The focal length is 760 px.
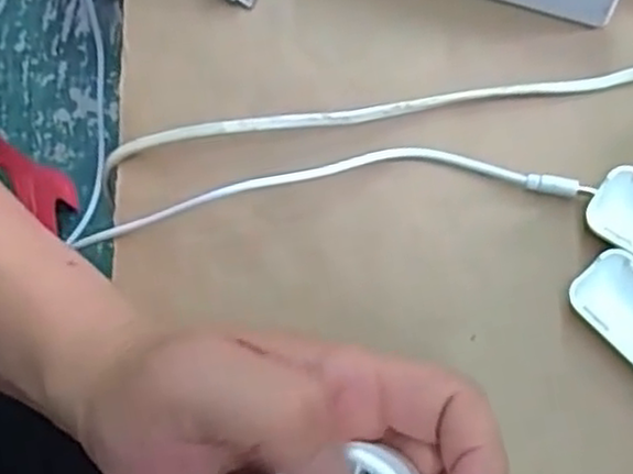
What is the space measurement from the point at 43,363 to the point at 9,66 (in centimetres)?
101.7

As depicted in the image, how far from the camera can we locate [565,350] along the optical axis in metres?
0.283

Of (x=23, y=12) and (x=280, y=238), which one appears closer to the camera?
(x=280, y=238)

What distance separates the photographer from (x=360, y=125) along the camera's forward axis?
312 millimetres

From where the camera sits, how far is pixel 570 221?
29.6 cm

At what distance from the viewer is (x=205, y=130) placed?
30.9 cm

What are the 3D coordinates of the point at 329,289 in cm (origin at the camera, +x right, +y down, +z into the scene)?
(0.6, 2.2, 29.8)

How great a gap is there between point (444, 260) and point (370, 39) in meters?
0.101

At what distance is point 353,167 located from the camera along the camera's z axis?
0.305 meters

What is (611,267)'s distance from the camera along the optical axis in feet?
0.917

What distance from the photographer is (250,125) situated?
30.8 centimetres

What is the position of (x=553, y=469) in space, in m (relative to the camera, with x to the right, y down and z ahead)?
(0.091, 0.089, 0.275)

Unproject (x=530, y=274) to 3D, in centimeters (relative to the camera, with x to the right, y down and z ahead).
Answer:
(8.5, 1.5, 29.3)

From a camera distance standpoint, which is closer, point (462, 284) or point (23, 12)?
point (462, 284)

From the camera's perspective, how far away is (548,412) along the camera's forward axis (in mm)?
280

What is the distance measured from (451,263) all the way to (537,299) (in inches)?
1.44

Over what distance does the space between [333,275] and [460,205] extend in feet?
0.193

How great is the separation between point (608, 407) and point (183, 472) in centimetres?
16.2

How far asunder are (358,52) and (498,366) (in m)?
0.143

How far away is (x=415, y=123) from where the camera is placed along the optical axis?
0.312 m
